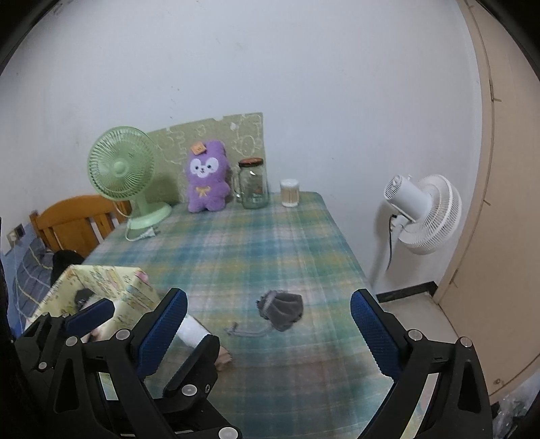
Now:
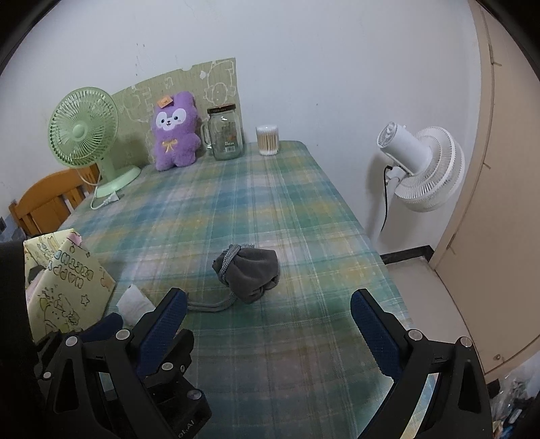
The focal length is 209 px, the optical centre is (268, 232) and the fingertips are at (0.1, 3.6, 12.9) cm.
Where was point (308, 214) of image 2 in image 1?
[324, 265]
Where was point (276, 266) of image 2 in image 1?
[301, 305]
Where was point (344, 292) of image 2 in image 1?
[349, 325]
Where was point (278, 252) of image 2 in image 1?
[302, 295]
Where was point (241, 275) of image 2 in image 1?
[278, 312]
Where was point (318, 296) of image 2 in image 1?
[330, 327]
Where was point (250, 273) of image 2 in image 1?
[285, 310]
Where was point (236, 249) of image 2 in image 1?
[274, 293]
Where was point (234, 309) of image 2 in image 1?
[270, 335]
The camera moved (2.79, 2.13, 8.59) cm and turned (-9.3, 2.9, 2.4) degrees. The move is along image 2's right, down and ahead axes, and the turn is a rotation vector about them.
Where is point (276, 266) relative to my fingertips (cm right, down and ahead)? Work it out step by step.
Same point in image 1: (301, 305)
Lens distortion: too large to triangulate
Estimated depth ≈ 20.0 cm
Right of the camera = (x - centre x) · depth / focal length = (276 - 268) · 20.0 / 209 = 0.8 cm
Down from the camera = (y - centre y) · depth / focal length = (266 - 232) · 20.0 / 209 = 3.3 cm
Offset = (right, down, depth) - fingertips = (0.8, 3.3, 20.0) - (0.1, 3.6, 12.9) = (0.7, -0.3, 7.1) cm
Between the fingers? no
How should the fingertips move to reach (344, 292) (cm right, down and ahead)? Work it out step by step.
Same point in image 1: (349, 325)
Lens distortion: too large to triangulate
Estimated depth ≈ 19.2 cm
Right of the camera ≈ 7.5 cm
Down from the camera ≈ 6.0 cm
Offset = (right, down, depth) - fingertips = (7.5, 6.0, 19.2) - (0.1, 3.6, 12.9) = (7.4, 2.4, 6.3) cm
Between the fingers? no
